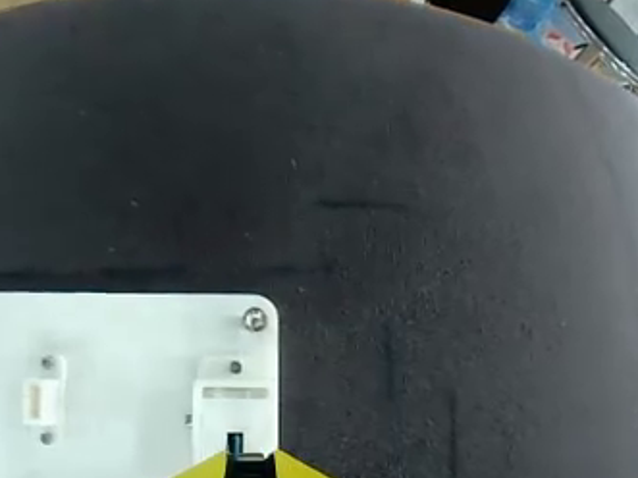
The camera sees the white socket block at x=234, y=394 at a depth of 127 millimeters.
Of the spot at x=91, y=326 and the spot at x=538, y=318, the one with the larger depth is the spot at x=538, y=318.
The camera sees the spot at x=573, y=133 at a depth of 256 millimeters.
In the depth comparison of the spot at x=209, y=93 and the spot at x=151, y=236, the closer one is the spot at x=151, y=236.
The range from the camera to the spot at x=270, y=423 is 126 millimeters.
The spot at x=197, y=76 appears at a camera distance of 204 millimeters.
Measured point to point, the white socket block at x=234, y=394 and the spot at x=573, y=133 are 288 millimeters apart.
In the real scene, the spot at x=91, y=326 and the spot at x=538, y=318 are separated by 217 millimeters, point to point.
